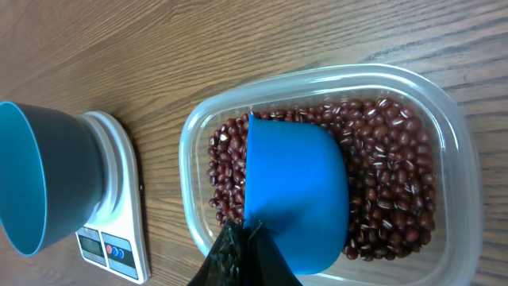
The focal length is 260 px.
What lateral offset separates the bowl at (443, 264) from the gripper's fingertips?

Right 4.8 inches.

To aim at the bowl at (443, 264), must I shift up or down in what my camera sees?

Down.

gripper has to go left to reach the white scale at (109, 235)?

Yes.

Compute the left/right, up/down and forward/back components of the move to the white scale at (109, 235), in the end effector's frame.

Left 7.4 inches, down 7.1 inches, forward 7.1 inches.

